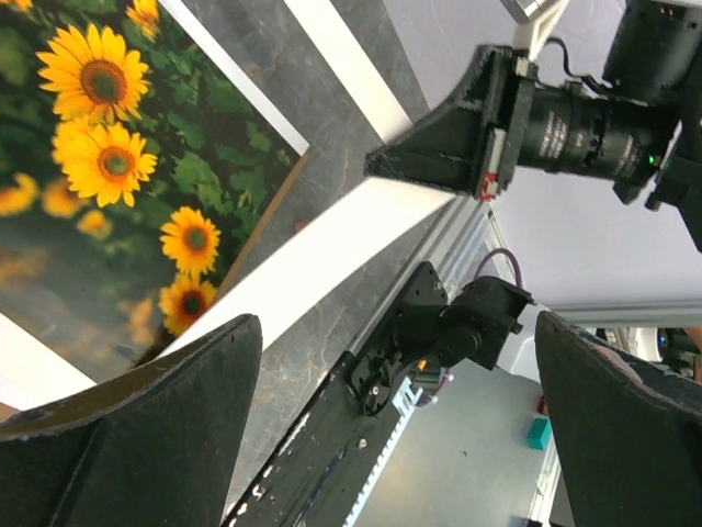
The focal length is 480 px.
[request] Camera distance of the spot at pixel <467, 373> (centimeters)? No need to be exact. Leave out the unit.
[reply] 66
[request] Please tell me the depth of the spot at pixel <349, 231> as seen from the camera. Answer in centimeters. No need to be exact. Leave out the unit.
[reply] 36
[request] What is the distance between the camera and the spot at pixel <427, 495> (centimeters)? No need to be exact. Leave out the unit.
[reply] 56
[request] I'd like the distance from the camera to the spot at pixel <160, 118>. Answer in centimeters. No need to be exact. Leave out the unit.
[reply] 37
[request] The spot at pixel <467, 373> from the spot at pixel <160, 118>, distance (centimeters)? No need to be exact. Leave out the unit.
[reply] 50
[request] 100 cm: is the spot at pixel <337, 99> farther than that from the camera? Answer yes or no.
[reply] no
